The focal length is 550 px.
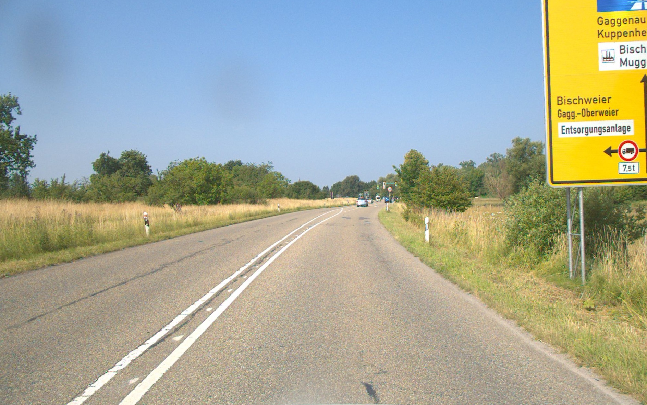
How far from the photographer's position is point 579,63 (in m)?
9.90

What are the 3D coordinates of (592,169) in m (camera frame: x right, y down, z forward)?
(4.82, -0.57, 9.86)

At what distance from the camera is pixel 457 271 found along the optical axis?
37.6ft

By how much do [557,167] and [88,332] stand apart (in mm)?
7998

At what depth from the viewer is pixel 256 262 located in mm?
13647

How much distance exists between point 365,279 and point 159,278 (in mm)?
4073

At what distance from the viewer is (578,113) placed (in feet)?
32.4

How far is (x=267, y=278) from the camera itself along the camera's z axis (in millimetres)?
10949

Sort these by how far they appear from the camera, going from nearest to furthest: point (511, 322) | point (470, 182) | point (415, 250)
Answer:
1. point (511, 322)
2. point (415, 250)
3. point (470, 182)

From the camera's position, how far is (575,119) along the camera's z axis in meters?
9.87

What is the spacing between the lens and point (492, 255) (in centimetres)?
1490

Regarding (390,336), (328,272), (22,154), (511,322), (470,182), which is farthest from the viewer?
(22,154)

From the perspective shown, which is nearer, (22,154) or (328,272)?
(328,272)

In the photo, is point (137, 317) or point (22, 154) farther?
point (22, 154)

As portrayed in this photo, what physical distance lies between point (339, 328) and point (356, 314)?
82 cm

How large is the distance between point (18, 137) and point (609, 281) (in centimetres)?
4395

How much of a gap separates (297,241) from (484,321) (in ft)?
44.7

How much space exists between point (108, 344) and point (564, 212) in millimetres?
10521

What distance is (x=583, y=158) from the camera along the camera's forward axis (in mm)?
9882

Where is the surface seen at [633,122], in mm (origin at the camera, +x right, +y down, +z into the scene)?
(5555, -1368, 9857)

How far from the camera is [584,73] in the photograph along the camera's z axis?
9873 millimetres

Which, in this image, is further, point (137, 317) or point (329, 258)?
point (329, 258)

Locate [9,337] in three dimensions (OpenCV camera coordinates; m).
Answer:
(-3.48, 1.42, 6.17)
